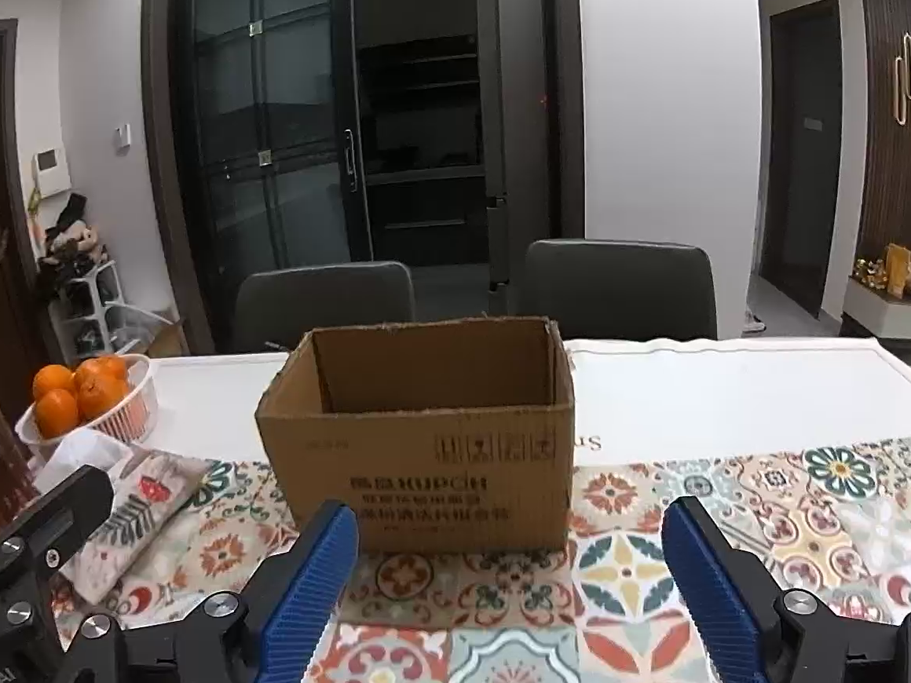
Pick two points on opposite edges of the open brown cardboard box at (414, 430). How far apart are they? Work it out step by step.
Physical span ≈ 20.4 cm
Edges: (411, 322), (419, 552)
Apparent span = √((419 − 411)² + (552 − 322)²) = 230 px
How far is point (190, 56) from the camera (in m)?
1.201
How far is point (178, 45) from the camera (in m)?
1.166
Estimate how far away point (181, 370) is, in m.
0.720
